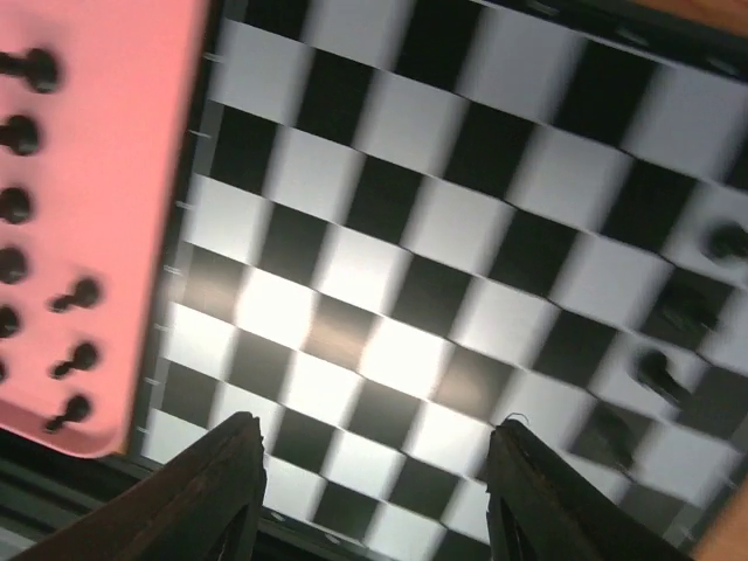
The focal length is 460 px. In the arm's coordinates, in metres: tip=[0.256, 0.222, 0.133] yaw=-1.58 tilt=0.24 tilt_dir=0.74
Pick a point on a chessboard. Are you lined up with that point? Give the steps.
Chessboard: pixel (465, 210)
Where the gripper would land: (422, 292)
Error right in the picture: about 0.017 m
Error up in the picture: about 0.035 m
Picture right, in the arm's axes = (cos(yaw), sin(yaw)) = (cos(-1.58), sin(-1.58)) = (-0.009, -1.000)
Picture up, in the arm's axes = (-sin(yaw), cos(yaw)) = (1.000, -0.009)
Move = error right * picture right + error up * picture up = 0.017 * (-0.009, -1.000) + 0.035 * (1.000, -0.009) = (0.035, -0.017) m
Goal = tip + move = (0.256, 0.222) + (0.035, -0.017) = (0.291, 0.205) m
Length of the move = sqrt(0.035^2 + (-0.017)^2) = 0.039 m
Lined up (within 0.02 m)? 0.039 >= 0.02, so no
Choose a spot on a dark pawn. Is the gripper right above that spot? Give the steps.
Dark pawn: pixel (652, 365)
Where the gripper would land: (422, 292)
Error right in the picture: about 0.096 m
Error up in the picture: about -0.026 m
Picture right, in the arm's axes = (cos(yaw), sin(yaw)) = (cos(-1.58), sin(-1.58)) = (-0.009, -1.000)
Picture up, in the arm's axes = (-sin(yaw), cos(yaw)) = (1.000, -0.009)
Move = error right * picture right + error up * picture up = 0.096 * (-0.009, -1.000) + (-0.026) * (1.000, -0.009) = (-0.027, -0.096) m
Goal = tip + move = (0.256, 0.222) + (-0.027, -0.096) = (0.229, 0.126) m
Length of the move = sqrt((-0.027)^2 + (-0.096)^2) = 0.100 m
Lined up (within 0.02 m)? 0.100 >= 0.02, so no
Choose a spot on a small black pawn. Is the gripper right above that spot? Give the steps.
Small black pawn: pixel (76, 411)
Where the gripper would land: (422, 292)
Error right in the picture: about -0.195 m
Error up in the picture: about -0.086 m
Picture right, in the arm's axes = (cos(yaw), sin(yaw)) = (cos(-1.58), sin(-1.58)) = (-0.009, -1.000)
Picture up, in the arm's axes = (-sin(yaw), cos(yaw)) = (1.000, -0.009)
Move = error right * picture right + error up * picture up = -0.195 * (-0.009, -1.000) + (-0.086) * (1.000, -0.009) = (-0.084, 0.196) m
Goal = tip + move = (0.256, 0.222) + (-0.084, 0.196) = (0.172, 0.418) m
Length of the move = sqrt((-0.084)^2 + 0.196^2) = 0.213 m
Lined up (within 0.02 m)? 0.213 >= 0.02, so no
